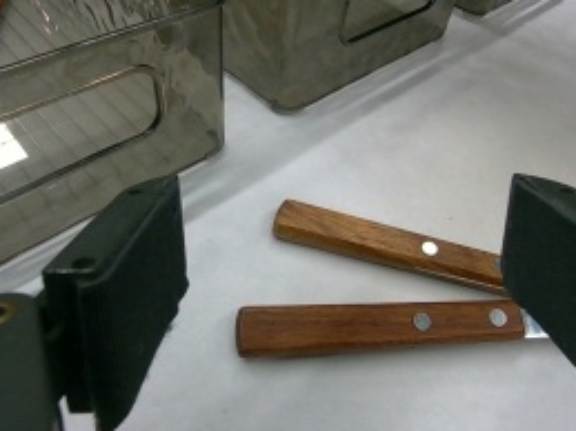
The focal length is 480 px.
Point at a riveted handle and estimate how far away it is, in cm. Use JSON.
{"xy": [314, 329], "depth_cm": 15.9}
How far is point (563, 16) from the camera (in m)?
0.373
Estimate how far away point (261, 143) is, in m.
0.236
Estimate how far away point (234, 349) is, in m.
0.162
